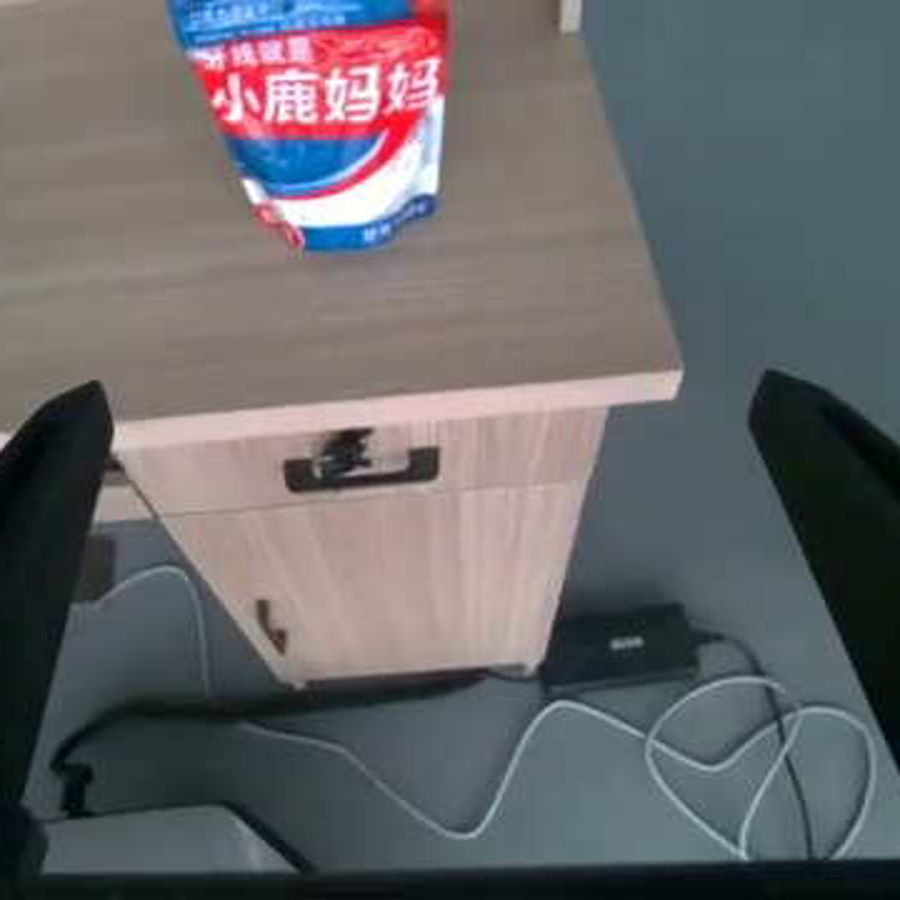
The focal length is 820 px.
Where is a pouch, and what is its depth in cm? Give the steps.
Location: (316, 113)
Endpoints: (218, 126), (443, 126)
Size in the image = 443 − 218 = 225 px
Real size ≈ 13.5 cm
Distance from the camera = focal length × real size ÷ size in the image = 820 × 13.5 ÷ 225 = 49.2 cm
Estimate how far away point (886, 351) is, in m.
1.343
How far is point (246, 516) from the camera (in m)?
0.627
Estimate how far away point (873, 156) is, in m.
1.564
